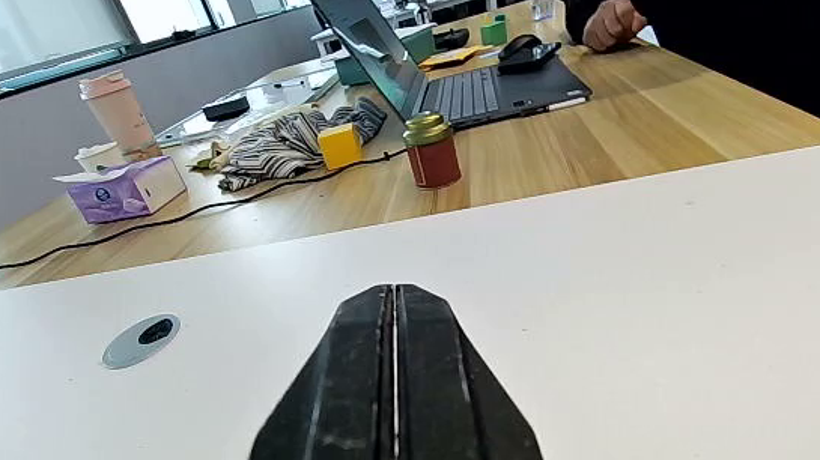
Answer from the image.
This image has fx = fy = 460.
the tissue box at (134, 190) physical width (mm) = 74
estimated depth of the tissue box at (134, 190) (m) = 0.669
